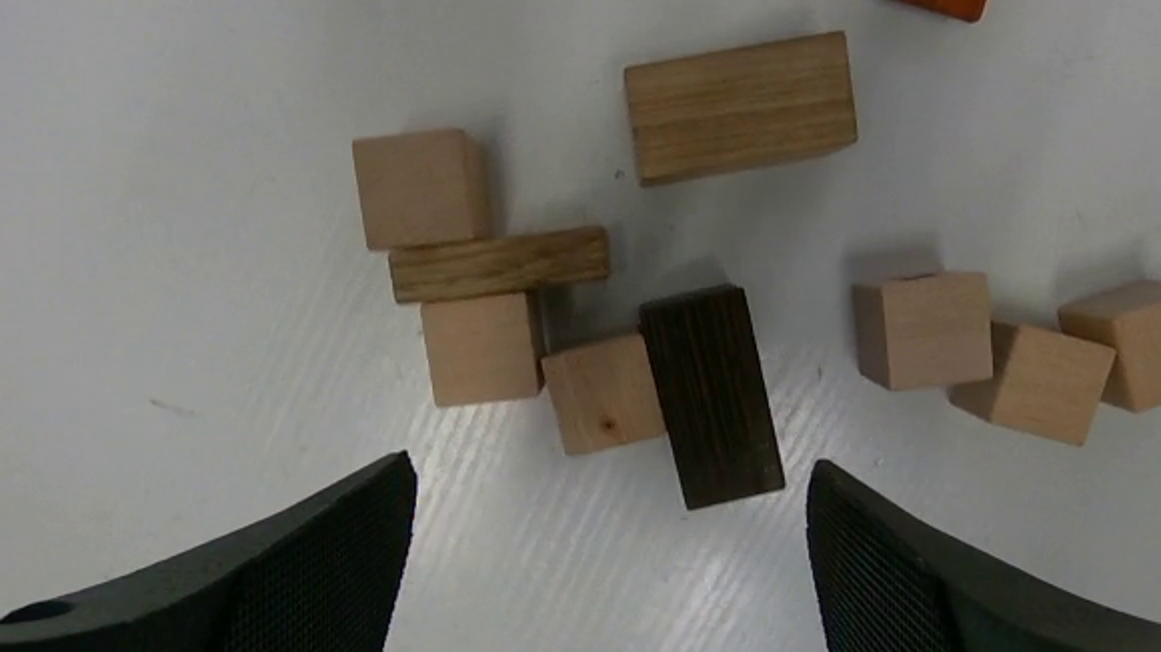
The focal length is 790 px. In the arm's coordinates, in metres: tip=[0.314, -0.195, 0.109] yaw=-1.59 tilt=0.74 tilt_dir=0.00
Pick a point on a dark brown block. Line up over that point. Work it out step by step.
Dark brown block: pixel (701, 341)
Going straight down, the gripper lands at: (621, 408)
Offset right in the picture ≈ 0.023 m
Offset up in the picture ≈ 0.018 m
Picture right, in the arm's axes = (cos(yaw), sin(yaw)) = (cos(-1.59), sin(-1.59)) = (-0.019, -1.000)
Picture up, in the arm's axes = (-sin(yaw), cos(yaw)) = (1.000, -0.019)
Move = offset right · picture right + offset up · picture up = 0.023 · (-0.019, -1.000) + 0.018 · (1.000, -0.019) = (0.018, -0.023) m
Goal = tip + move = (0.314, -0.195) + (0.018, -0.023) = (0.332, -0.218) m
Length of the move = √(0.018² + (-0.023)²) = 0.029 m
Lined up before moving (within 0.02 m)? 0.029 ≥ 0.02, so no
